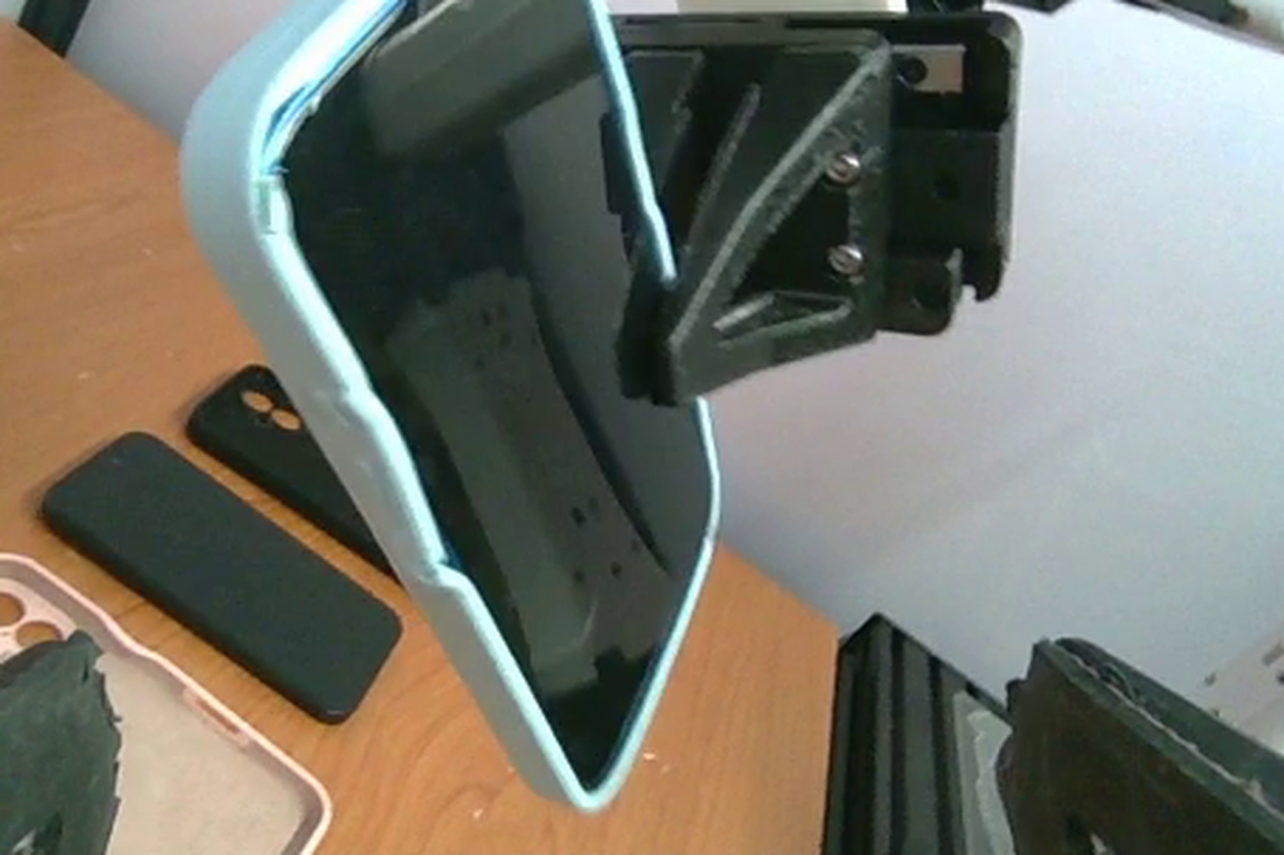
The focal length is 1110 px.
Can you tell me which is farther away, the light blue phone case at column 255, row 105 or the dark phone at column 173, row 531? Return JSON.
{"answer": "dark phone"}
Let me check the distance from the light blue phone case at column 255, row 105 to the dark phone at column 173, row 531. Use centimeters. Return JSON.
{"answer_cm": 37.5}
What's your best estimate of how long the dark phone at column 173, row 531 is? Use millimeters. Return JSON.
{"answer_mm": 146}
